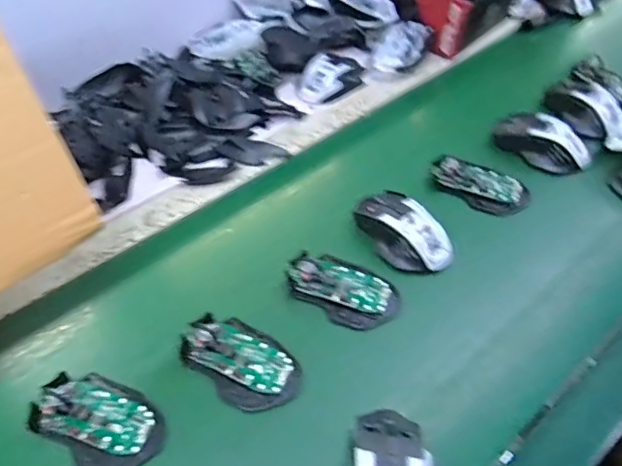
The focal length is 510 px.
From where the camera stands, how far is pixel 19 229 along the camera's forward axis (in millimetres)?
404

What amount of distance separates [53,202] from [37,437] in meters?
0.199

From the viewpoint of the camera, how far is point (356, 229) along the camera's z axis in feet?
1.928

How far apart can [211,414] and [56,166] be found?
0.823 feet

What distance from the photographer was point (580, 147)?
27.08 inches

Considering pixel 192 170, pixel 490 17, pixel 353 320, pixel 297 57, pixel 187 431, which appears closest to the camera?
pixel 187 431

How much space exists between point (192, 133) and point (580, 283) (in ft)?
1.618

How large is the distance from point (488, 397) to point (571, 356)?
0.093 metres

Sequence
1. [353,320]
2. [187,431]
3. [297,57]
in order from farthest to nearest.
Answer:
[297,57] → [353,320] → [187,431]

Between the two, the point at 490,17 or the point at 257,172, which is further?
the point at 490,17

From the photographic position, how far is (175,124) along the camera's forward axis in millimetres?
687

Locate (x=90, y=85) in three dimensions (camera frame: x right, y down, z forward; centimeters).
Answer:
(-33.4, -22.2, 76.4)

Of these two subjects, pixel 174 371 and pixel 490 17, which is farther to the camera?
pixel 490 17

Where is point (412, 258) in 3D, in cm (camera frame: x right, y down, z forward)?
(10.6, 2.8, 55.4)

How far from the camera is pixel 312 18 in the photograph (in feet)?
2.767

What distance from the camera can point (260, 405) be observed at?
0.451m

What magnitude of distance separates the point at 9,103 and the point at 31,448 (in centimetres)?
28.1

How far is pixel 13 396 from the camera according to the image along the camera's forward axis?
0.432 meters

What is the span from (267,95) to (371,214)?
273 millimetres

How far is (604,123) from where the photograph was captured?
71.9 cm

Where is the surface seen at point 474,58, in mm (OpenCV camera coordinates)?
(244, -263, 824)

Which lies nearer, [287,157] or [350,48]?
[287,157]

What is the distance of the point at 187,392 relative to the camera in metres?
0.447
